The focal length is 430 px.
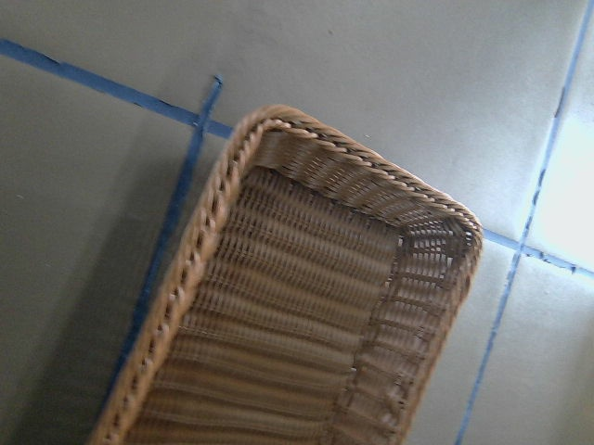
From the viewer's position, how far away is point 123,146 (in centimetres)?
29.3

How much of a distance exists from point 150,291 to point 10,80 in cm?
16.0

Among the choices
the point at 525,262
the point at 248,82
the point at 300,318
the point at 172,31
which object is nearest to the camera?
the point at 172,31

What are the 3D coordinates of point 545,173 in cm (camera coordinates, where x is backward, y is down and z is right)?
(-49.8, -5.9, 28.6)

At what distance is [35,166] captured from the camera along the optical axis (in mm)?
273

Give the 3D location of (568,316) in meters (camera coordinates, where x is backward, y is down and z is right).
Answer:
(-0.549, 0.117, 0.346)

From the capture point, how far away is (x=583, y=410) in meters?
0.590

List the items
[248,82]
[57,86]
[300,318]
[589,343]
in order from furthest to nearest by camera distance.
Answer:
1. [589,343]
2. [300,318]
3. [248,82]
4. [57,86]

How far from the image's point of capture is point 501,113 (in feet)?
1.494

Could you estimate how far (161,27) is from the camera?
11.72 inches

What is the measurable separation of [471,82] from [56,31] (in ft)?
1.198

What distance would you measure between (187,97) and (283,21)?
10.0cm

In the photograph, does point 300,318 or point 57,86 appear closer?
point 57,86

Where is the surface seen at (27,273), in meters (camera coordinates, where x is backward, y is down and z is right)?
(-0.275, 0.031, -0.173)

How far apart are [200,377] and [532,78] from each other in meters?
0.454

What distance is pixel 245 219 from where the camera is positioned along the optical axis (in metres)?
0.329

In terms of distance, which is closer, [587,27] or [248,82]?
[248,82]

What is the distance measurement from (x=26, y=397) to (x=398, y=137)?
1.159 feet

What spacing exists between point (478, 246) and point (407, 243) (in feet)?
0.200

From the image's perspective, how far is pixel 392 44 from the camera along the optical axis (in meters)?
0.385

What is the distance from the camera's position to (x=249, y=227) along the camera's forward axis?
33.2 cm

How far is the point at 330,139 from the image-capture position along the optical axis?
292 millimetres

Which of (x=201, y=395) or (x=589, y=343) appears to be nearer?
(x=201, y=395)
